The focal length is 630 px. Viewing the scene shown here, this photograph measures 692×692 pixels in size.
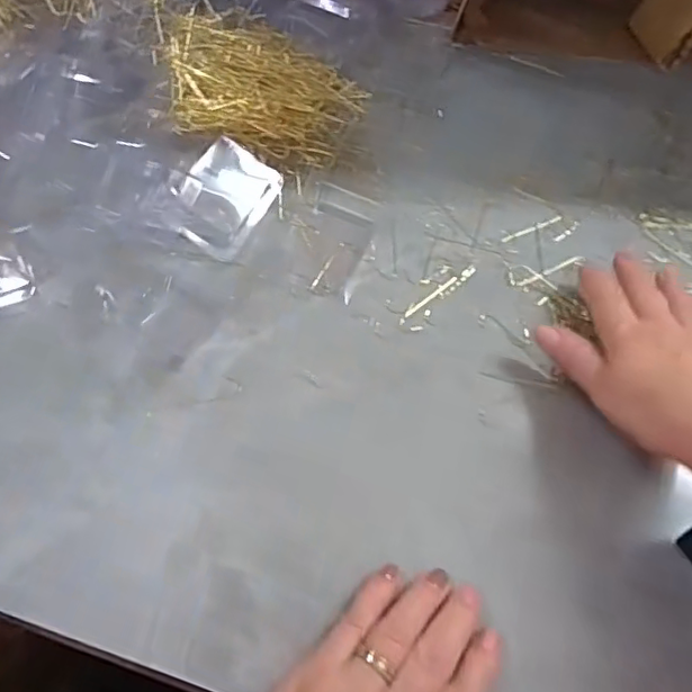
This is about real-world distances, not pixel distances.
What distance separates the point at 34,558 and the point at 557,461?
31.0 centimetres

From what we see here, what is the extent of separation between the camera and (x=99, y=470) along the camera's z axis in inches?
15.40

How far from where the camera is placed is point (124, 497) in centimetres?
38.4

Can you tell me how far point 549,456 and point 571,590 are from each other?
0.069m

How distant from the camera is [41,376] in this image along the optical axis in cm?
42.3

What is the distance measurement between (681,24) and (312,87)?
34.2 cm

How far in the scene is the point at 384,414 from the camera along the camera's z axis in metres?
0.425

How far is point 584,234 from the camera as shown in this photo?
50.0 cm

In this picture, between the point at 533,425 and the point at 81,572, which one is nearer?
the point at 81,572

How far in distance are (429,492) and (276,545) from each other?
96 millimetres

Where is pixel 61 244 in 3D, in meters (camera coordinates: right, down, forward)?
(-0.221, -0.078, 0.455)

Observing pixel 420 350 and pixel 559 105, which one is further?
pixel 559 105

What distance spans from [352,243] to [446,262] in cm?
6.9

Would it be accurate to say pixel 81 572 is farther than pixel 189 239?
No

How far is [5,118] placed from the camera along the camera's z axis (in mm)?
461

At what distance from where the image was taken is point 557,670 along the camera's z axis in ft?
1.231

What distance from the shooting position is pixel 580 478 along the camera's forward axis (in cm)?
41.3

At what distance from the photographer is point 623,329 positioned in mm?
404

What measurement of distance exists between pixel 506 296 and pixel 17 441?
1.138ft

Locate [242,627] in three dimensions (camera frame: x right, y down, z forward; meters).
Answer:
(-0.058, 0.145, 0.363)

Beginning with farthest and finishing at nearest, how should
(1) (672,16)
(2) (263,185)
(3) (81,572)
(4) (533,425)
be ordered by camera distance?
(1) (672,16) → (2) (263,185) → (4) (533,425) → (3) (81,572)

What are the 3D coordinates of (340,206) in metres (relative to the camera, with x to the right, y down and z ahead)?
(-0.005, -0.112, 0.492)

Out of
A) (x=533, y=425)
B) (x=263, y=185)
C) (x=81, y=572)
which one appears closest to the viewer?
(x=81, y=572)
